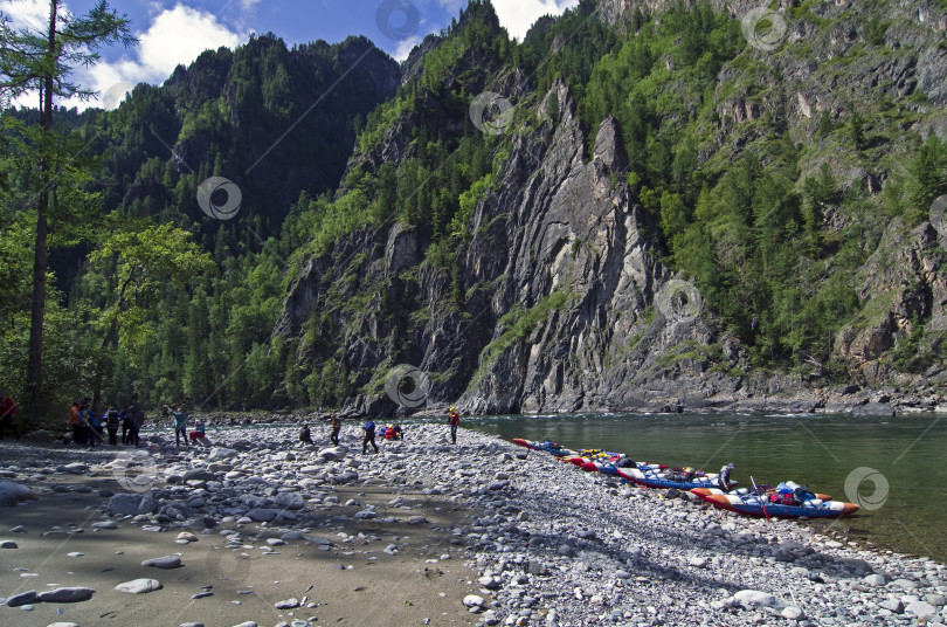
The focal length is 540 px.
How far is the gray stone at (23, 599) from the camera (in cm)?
525.8
